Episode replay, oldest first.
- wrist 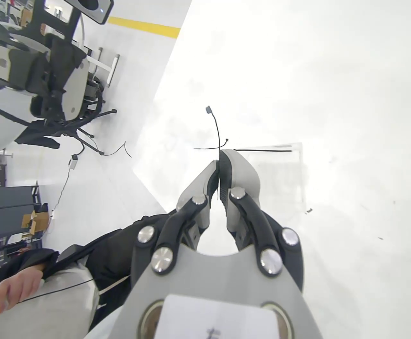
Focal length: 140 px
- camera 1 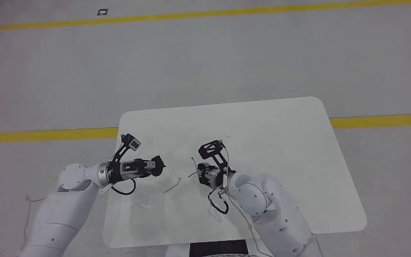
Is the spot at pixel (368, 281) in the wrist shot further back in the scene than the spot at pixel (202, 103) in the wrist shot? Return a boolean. false
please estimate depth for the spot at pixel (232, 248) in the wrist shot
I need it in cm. 27.0 centimeters
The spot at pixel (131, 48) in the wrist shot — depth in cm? 193.4 centimeters
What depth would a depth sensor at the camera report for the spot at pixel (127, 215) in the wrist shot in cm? 172.0 centimeters
